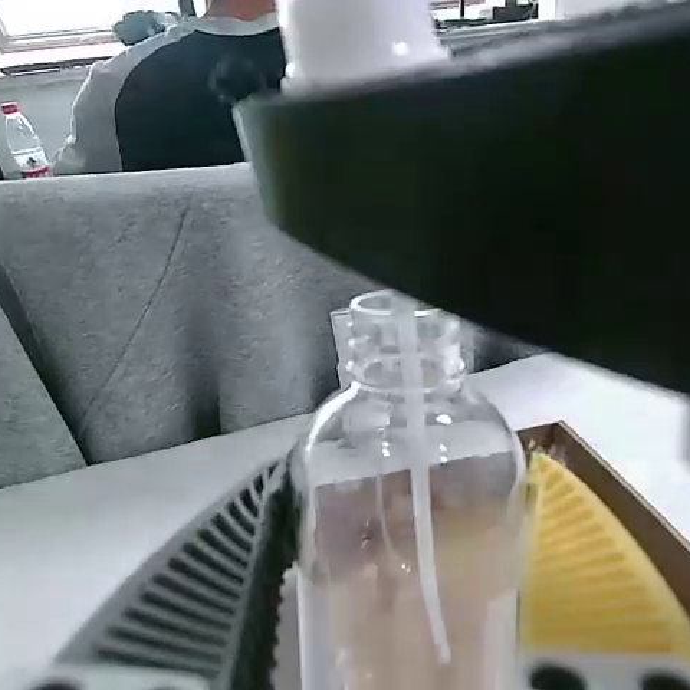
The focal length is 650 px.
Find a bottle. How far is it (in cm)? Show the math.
Position in the image: (408, 466)
Opposite edges: (295, 490), (525, 490)
Size in pixels = 525 − 295 = 230 px
Physical size ≈ 4.1 cm
Depth = focal length × physical size / size in pixels = 650 × 4.1 / 230 = 11.6 cm
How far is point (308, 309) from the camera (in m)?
0.526
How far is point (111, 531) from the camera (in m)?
0.455
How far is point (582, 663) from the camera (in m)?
0.078
